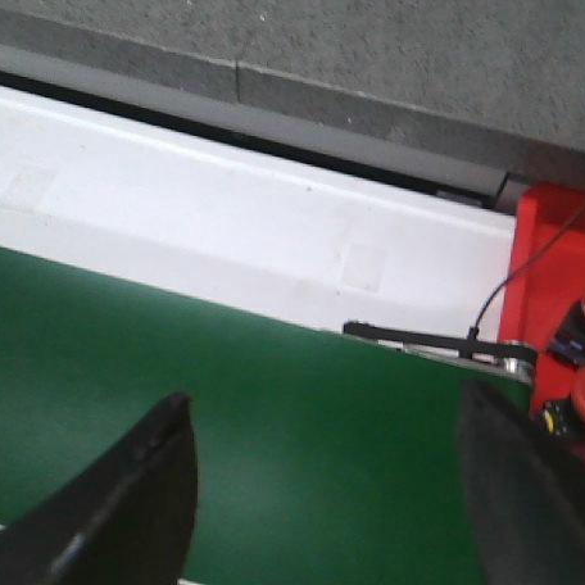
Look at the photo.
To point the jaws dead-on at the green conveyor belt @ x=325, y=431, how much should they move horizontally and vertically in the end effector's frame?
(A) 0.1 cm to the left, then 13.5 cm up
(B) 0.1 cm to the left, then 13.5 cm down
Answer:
(B) 0.1 cm to the left, then 13.5 cm down
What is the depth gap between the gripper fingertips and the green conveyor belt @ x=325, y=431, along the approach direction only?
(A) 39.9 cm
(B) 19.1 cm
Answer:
(B) 19.1 cm
